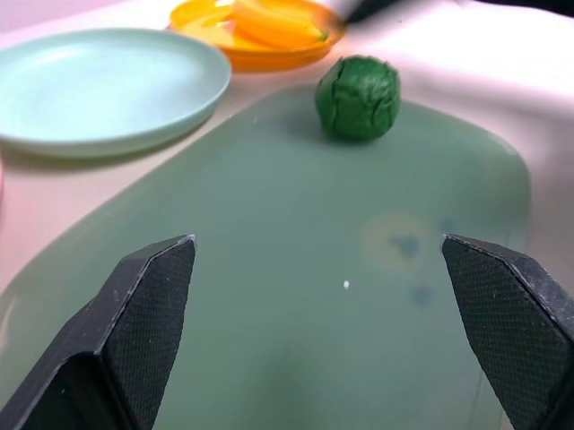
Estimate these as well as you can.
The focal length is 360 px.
[request] What's the distance between the surface at (527, 271) and the yellow banana seen at (273, 23) in inches? Number only.
[reply] 15.9
[request] Camera distance of the surface at (139, 292) in inches? Number only.
[reply] 2.7
[request] So how far away from us is the yellow banana seen at (273, 23) in this picture in inches? Number only.
[reply] 15.6
[request] What's the camera-distance offset of the surface at (522, 228) beyond the surface at (126, 328) in inches? Number only.
[reply] 5.6
[request] Depth to the surface at (306, 156), please. Report lengths in inches. Number only.
[reply] 9.5
